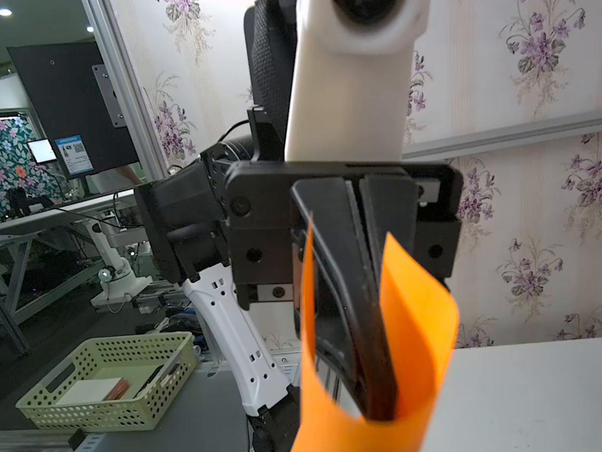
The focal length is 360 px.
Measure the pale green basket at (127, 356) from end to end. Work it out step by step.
True size ≈ 31.5 cm
Edge pixels: (31, 388), (186, 379)
Apparent size = √((186 − 31)² + (388 − 379)²) = 155 px
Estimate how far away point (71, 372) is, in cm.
84.5
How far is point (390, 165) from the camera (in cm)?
15.7
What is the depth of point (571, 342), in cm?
70.9
